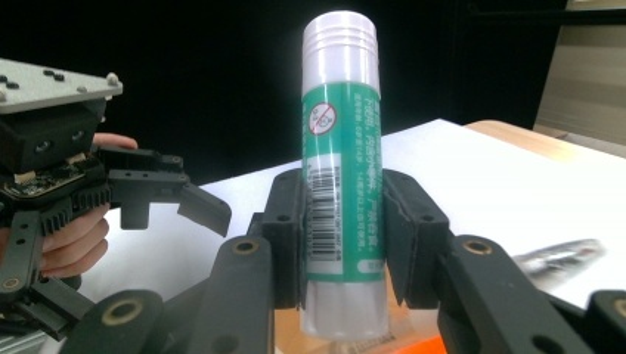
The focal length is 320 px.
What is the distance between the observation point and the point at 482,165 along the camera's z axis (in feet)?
1.20

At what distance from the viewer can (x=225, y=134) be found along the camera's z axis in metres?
0.73

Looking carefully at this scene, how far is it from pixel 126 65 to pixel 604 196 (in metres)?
0.74

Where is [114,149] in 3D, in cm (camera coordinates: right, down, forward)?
(-13.3, -1.8, 21.4)

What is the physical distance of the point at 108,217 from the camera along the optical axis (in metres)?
0.38

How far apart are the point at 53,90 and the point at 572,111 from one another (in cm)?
164.7

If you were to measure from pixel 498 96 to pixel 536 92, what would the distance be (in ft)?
0.61

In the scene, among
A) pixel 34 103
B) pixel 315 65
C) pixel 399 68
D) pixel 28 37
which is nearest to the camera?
pixel 315 65

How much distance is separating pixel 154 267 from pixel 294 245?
0.27 meters

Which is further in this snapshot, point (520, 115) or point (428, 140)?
point (520, 115)

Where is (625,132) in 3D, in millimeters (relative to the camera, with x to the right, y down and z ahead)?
(1139, -161, 1163)

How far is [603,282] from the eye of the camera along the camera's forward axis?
211 millimetres

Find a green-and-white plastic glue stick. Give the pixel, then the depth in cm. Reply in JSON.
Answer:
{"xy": [340, 148], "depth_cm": 9.2}

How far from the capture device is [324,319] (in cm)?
8.1

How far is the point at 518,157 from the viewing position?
1.219 feet

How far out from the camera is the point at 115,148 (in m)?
0.22

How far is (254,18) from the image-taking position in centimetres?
66.0

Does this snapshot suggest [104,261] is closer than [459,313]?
No
